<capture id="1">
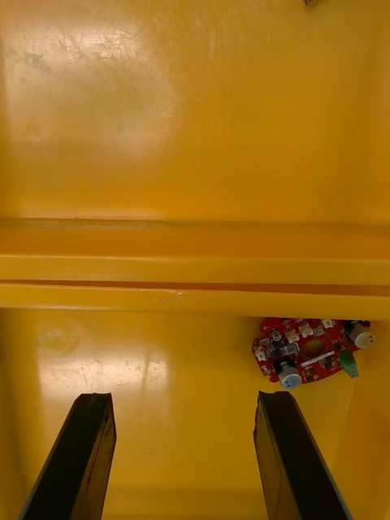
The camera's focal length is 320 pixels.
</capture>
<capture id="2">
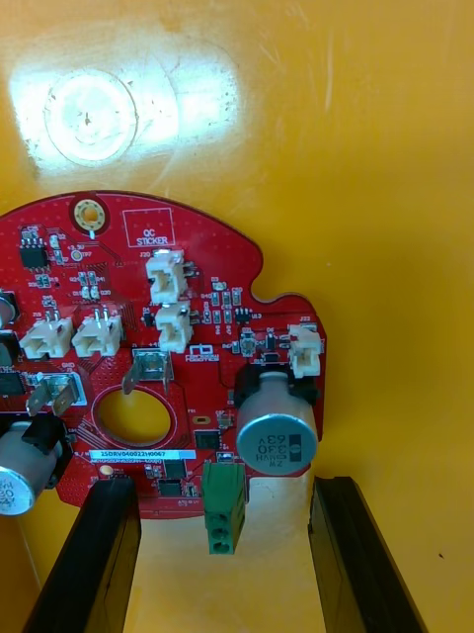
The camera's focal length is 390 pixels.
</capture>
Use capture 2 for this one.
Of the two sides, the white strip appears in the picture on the left.
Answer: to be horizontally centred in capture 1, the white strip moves left.
